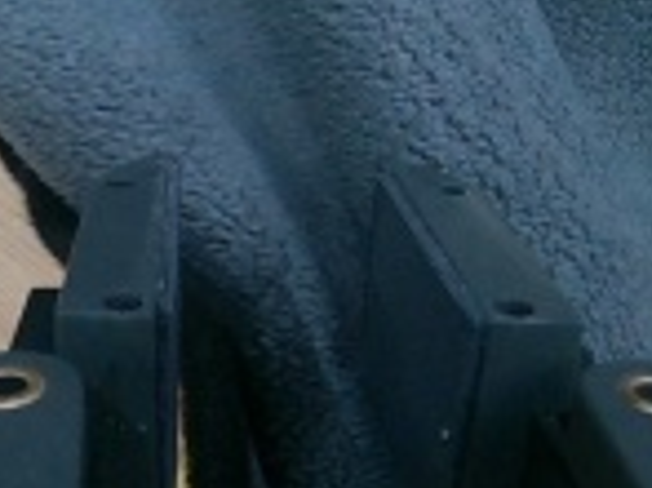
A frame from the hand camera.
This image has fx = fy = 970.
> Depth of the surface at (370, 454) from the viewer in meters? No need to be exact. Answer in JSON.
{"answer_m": 0.11}
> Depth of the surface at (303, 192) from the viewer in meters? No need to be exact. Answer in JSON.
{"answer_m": 0.13}
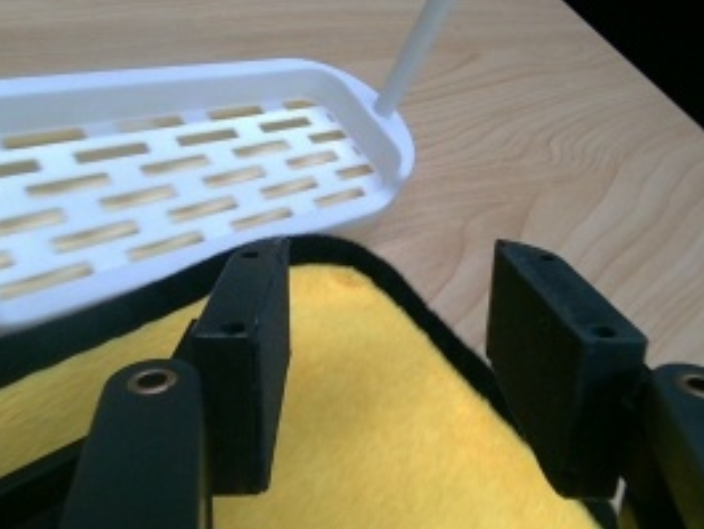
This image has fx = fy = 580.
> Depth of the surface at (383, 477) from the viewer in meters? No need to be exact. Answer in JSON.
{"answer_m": 0.14}
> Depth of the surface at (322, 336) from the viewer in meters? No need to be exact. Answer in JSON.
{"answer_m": 0.16}
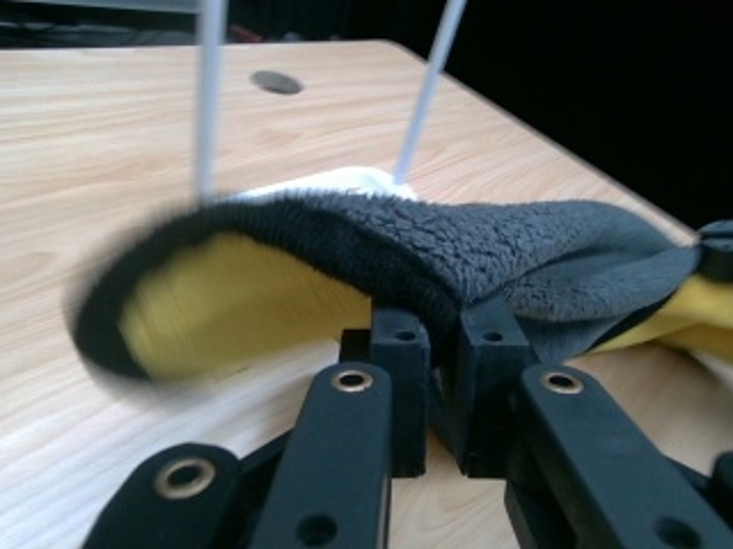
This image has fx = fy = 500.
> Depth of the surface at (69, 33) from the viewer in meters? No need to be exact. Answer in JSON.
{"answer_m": 1.75}
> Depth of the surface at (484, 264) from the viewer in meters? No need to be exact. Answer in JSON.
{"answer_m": 0.10}
